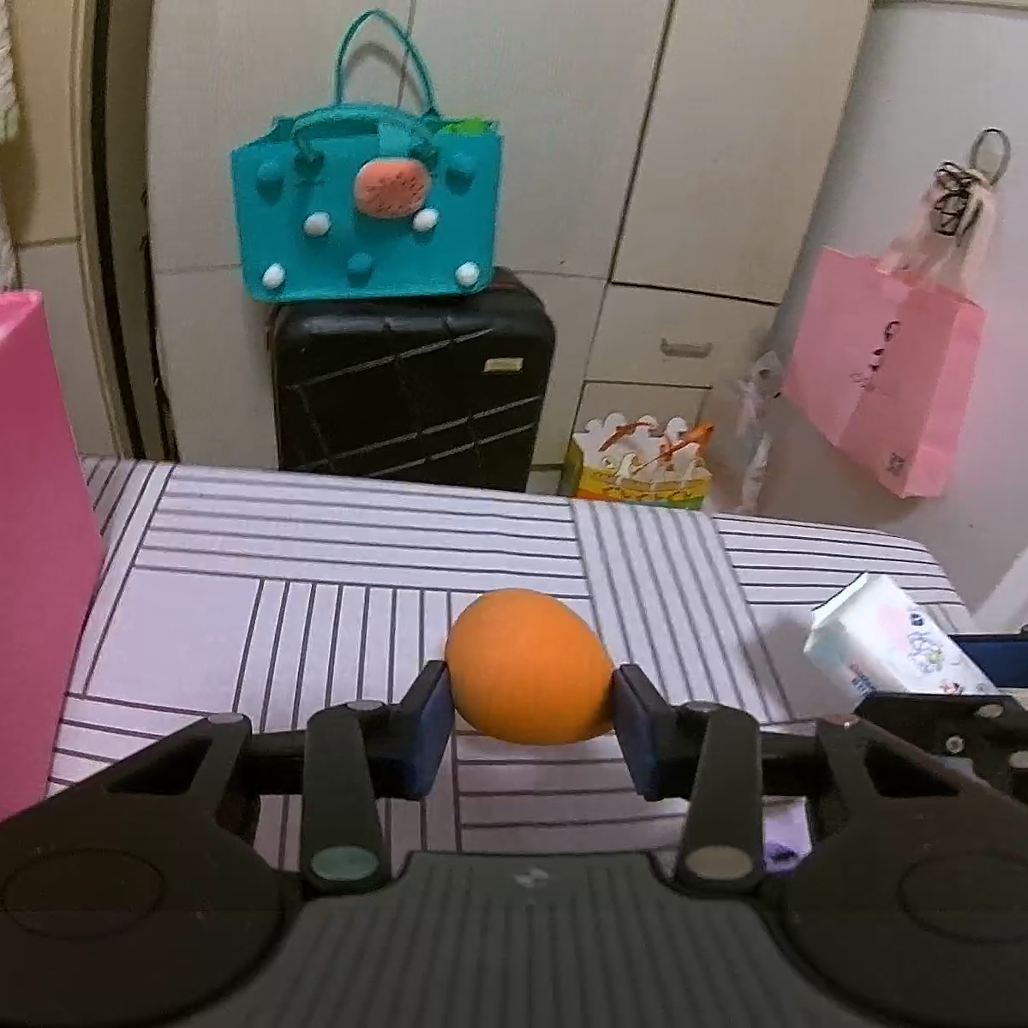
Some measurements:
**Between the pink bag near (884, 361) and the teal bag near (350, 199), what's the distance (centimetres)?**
The teal bag near (350, 199) lies at a distance from the pink bag near (884, 361) of about 66.7 cm.

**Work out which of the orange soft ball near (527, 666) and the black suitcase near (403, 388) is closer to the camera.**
For the orange soft ball near (527, 666) versus the black suitcase near (403, 388), closer to the camera is the orange soft ball.

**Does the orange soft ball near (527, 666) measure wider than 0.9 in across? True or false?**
True

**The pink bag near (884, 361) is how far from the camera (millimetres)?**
The distance between the lens and the pink bag near (884, 361) is 707 mm.

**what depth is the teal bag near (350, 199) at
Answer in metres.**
From the viewpoint of this photo, the teal bag near (350, 199) is 0.595 m away.

